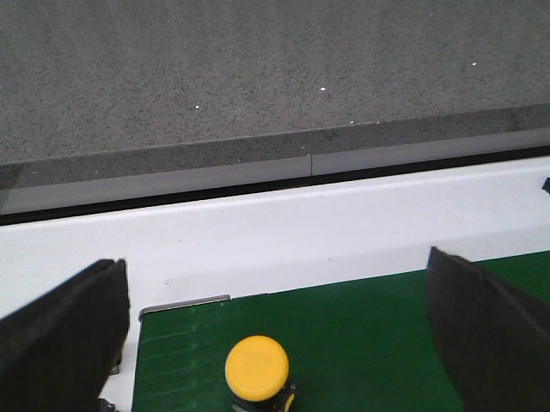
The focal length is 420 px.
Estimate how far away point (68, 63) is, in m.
0.62
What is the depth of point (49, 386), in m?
0.07
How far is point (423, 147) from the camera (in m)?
0.52
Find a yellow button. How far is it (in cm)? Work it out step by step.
Location: (256, 364)
Opposite edges: (225, 368), (288, 368)
Apparent size = 288 - 225 = 63 px
True size ~ 3.7 cm
Distance = focal length * true size / apparent size = 420 * 3.7 / 63 = 24.7 cm
